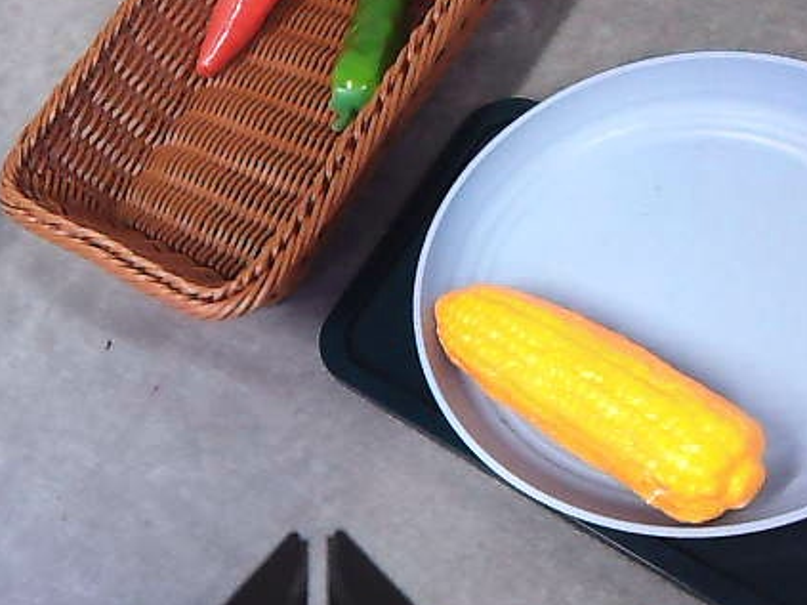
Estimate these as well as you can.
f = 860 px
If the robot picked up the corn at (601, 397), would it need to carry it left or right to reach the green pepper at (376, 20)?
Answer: left
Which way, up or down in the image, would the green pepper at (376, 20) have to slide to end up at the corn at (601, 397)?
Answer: down
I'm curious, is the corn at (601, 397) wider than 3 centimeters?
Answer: yes
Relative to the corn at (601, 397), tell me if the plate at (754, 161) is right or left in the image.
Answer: right
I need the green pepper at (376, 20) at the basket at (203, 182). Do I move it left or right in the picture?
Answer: left
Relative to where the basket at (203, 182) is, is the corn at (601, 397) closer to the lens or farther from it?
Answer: closer
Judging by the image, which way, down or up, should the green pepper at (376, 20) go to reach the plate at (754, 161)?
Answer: down
